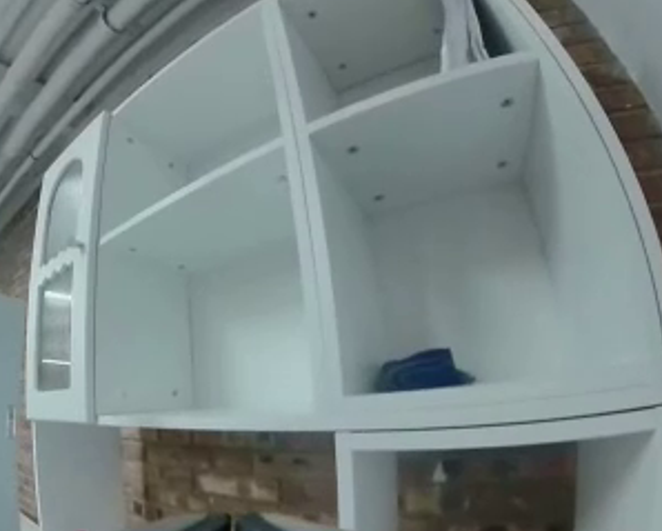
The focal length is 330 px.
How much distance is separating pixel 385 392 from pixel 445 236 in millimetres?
296

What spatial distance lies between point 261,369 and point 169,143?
22.52 inches

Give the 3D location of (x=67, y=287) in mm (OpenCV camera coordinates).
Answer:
(-486, 20, 506)

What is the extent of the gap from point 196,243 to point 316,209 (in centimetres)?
31.6

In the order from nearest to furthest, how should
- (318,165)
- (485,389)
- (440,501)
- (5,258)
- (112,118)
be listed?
(485,389)
(318,165)
(440,501)
(112,118)
(5,258)

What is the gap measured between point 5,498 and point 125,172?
63.8 cm

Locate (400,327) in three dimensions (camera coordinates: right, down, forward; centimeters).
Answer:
(11.1, 9.4, 53.3)

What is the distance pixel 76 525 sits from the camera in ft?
1.528

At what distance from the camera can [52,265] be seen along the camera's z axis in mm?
546

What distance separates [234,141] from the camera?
78.6 cm

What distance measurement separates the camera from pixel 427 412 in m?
0.267

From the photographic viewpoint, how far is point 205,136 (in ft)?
2.463

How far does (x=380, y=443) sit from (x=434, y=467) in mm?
324

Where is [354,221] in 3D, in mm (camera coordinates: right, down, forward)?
(33, -62, 491)

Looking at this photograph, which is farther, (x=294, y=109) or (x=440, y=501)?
(x=440, y=501)

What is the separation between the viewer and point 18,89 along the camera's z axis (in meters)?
0.969

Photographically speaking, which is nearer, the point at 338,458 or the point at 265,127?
the point at 338,458

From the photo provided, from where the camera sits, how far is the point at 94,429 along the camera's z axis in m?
0.604

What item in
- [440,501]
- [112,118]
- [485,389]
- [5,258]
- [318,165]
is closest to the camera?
[485,389]

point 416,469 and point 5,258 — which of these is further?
point 5,258

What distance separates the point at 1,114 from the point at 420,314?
175.7cm

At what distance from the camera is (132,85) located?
49.34 inches

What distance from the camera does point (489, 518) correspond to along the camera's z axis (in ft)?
1.482
